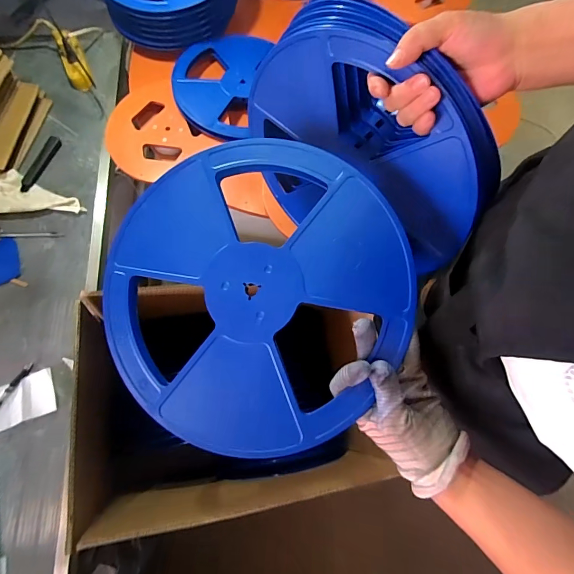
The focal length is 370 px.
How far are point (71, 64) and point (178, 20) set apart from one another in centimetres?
31.3

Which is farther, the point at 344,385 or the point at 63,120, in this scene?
the point at 63,120

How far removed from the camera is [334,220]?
1.241 feet

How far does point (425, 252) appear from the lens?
0.465 meters

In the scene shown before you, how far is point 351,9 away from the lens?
339 mm

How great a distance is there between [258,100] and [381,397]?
384 millimetres

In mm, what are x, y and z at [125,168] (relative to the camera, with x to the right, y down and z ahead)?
(-341, -249, 758)

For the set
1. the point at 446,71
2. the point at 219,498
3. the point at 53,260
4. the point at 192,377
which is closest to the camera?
the point at 446,71

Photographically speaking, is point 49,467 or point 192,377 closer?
point 192,377

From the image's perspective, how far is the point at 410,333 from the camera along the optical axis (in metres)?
0.372

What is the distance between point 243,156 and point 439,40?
0.665ft

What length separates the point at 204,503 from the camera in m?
0.597

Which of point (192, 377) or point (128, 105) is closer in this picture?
point (192, 377)

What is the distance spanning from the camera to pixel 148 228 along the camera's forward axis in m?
0.391

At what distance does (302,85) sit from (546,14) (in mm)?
221

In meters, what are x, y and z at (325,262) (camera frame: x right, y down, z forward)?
(0.038, -0.025, 0.377)

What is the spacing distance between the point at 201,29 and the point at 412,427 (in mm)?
948

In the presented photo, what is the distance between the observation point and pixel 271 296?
37.6 centimetres

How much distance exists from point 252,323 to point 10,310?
0.686m

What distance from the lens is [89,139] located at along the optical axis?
2.884ft

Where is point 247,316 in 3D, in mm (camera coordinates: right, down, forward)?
(-41, 30, 374)

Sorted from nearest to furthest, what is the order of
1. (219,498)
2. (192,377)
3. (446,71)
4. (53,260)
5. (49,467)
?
1. (446,71)
2. (192,377)
3. (219,498)
4. (49,467)
5. (53,260)

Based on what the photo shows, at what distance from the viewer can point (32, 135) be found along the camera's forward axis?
2.855ft
